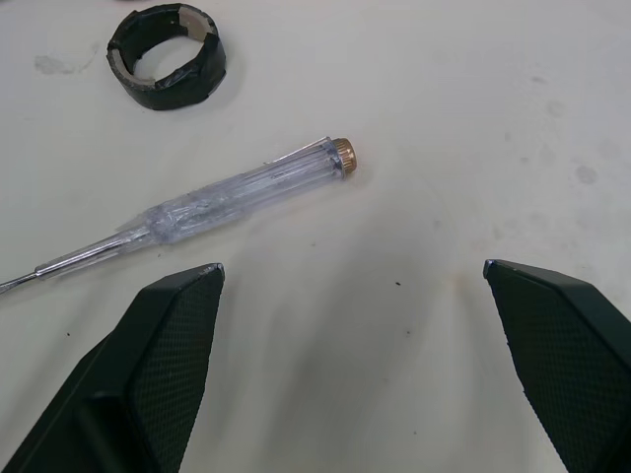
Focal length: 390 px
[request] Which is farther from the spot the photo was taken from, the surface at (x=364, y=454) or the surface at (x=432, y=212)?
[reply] The surface at (x=432, y=212)
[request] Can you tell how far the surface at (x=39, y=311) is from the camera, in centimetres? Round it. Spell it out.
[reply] Twelve centimetres
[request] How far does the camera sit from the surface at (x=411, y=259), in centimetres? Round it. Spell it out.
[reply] Thirteen centimetres
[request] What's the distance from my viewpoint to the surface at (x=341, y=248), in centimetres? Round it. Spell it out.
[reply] Thirteen centimetres
